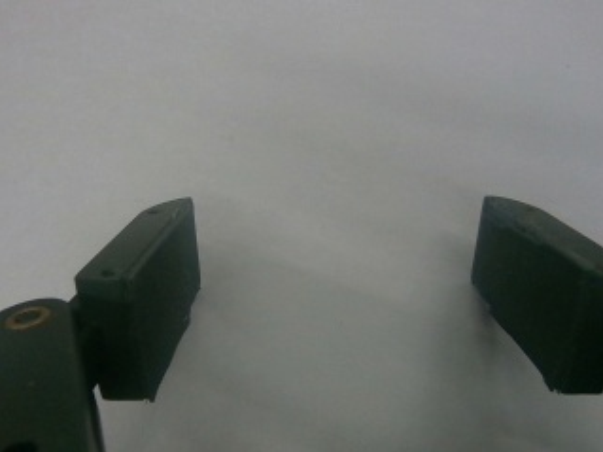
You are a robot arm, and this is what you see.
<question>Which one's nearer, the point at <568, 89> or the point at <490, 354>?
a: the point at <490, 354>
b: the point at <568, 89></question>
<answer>a</answer>
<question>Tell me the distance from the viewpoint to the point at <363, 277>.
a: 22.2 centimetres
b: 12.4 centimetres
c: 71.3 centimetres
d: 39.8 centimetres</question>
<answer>b</answer>
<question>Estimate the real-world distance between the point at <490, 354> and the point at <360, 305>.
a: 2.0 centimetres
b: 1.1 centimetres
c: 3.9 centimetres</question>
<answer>c</answer>
